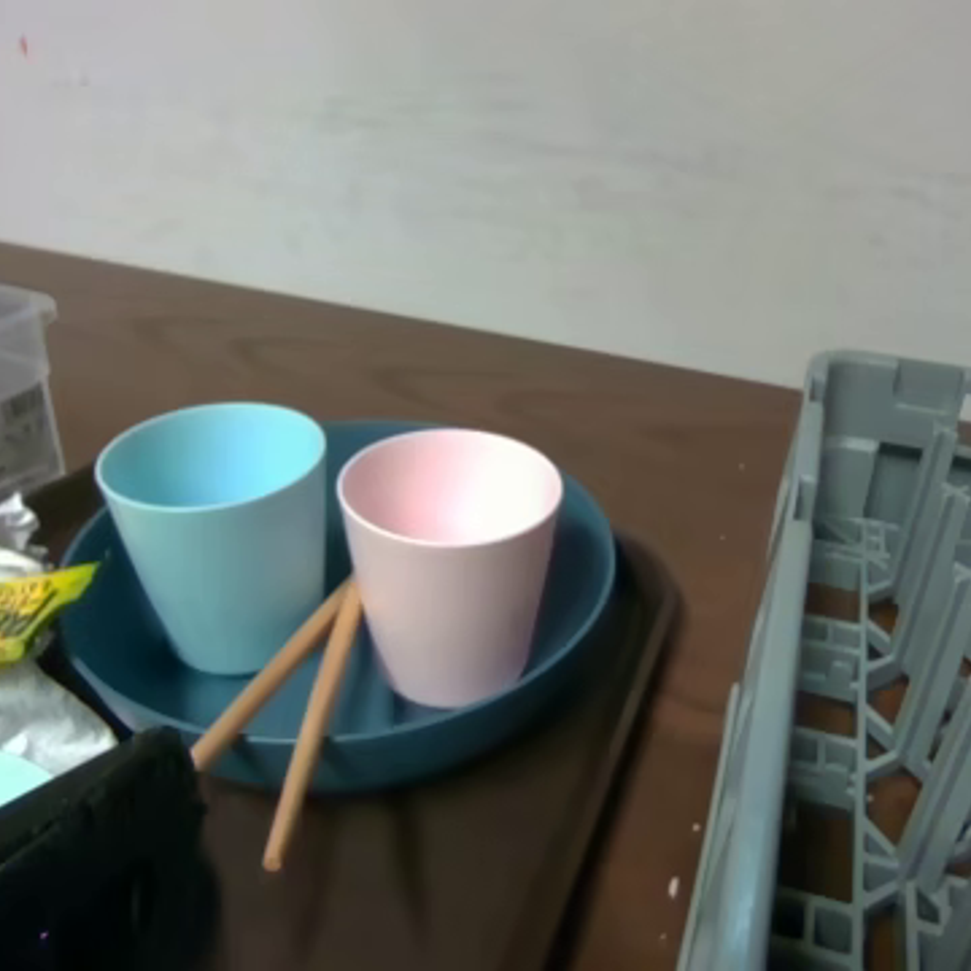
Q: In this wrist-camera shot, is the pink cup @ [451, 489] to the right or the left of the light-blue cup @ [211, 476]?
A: right
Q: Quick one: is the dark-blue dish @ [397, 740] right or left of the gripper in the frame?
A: left
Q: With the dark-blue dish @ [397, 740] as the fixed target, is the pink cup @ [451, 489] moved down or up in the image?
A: down
